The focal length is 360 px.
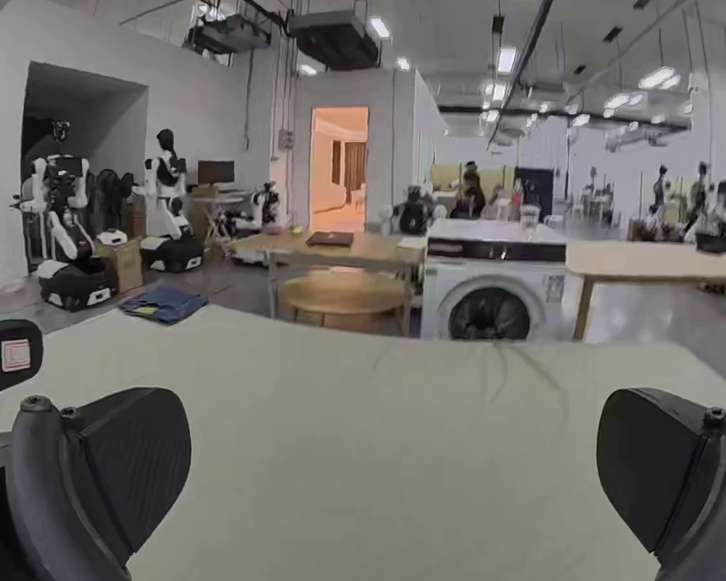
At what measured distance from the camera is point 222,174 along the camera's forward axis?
210.61 inches

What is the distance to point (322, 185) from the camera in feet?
22.142

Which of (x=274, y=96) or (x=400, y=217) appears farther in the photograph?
(x=274, y=96)

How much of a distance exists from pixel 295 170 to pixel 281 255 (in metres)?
5.273

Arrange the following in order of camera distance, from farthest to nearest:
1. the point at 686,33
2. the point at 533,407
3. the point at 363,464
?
the point at 686,33
the point at 533,407
the point at 363,464

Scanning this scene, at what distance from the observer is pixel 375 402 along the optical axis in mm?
813

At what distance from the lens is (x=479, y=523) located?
1.550 feet

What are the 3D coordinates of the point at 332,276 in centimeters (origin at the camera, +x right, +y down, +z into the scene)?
(-19.9, -8.6, 235.5)

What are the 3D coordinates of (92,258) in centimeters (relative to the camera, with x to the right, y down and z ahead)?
(-230.0, -14.5, 256.5)

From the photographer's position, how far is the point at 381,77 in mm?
5642

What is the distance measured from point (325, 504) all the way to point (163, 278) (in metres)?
3.567

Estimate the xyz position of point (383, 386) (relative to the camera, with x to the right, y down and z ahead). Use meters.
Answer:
(0.047, 0.235, 0.879)

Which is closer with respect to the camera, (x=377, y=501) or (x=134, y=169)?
(x=377, y=501)

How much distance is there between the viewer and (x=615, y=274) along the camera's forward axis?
47.17 inches

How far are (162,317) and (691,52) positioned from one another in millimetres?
7862

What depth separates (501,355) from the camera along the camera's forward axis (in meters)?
0.995

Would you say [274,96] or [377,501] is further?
[274,96]

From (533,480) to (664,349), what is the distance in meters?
0.746

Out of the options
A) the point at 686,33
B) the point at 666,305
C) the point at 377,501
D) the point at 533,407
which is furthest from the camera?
the point at 686,33

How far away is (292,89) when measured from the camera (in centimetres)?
590.0

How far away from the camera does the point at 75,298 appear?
2.308m

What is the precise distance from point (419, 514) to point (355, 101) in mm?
6514

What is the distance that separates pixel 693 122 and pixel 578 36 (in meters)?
3.804
